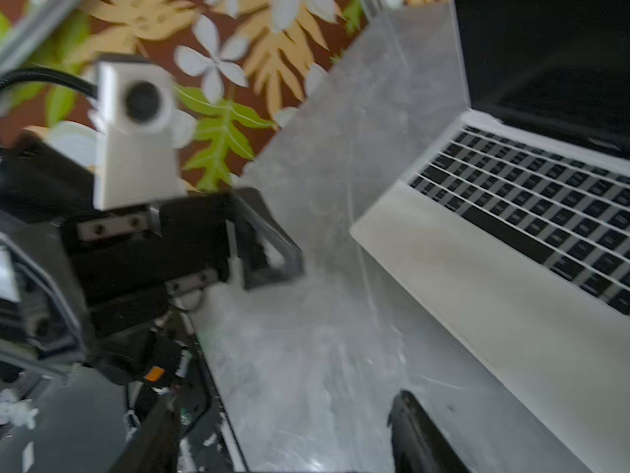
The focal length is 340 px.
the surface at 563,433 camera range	25.7 cm
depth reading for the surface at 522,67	35.1 cm
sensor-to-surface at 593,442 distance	24.8 cm
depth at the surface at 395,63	61.3 cm
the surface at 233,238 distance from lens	23.3 cm
